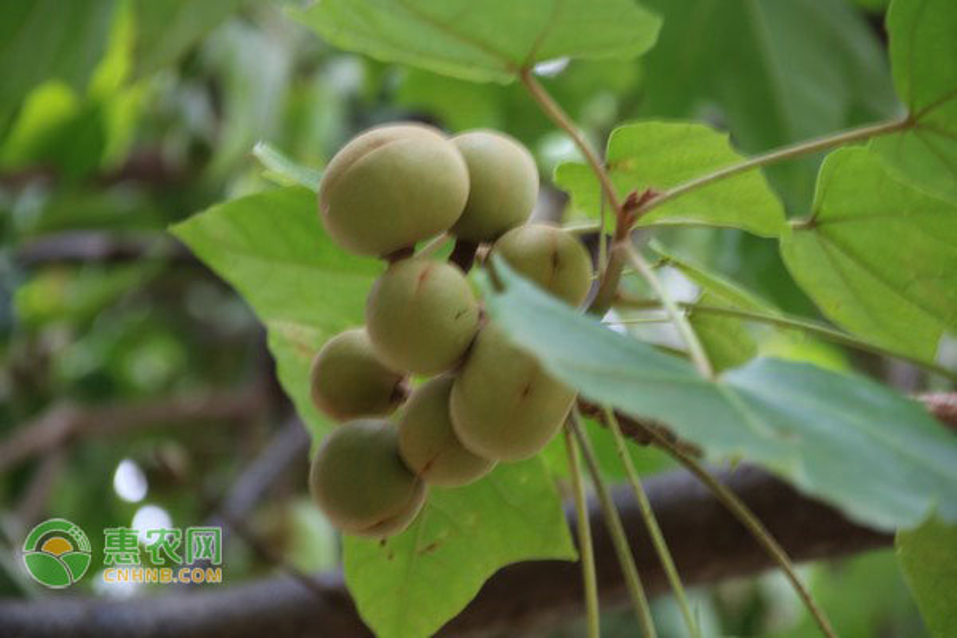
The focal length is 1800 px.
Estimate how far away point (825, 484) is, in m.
0.49
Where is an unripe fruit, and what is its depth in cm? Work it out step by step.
Position in the image: (393, 189)
Edges: (322, 219), (463, 160)
Span in the image = sqrt((463 - 322)^2 + (219 - 160)^2) = 153 px
Real span: about 5.1 cm
Distance from the camera = focal length * real span / span in the image = 1800 * 5.1 / 153 = 60.0 cm
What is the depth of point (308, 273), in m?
0.72
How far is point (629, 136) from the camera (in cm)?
63.8
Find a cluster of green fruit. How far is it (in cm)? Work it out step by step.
Position in the image: (431, 322)
Edges: (399, 530), (463, 134)
Span in the image = sqrt((463 - 399)^2 + (530 - 134)^2) = 401 px
Real span: about 13.4 cm
Distance from the camera = focal length * real span / span in the image = 1800 * 13.4 / 401 = 60.1 cm
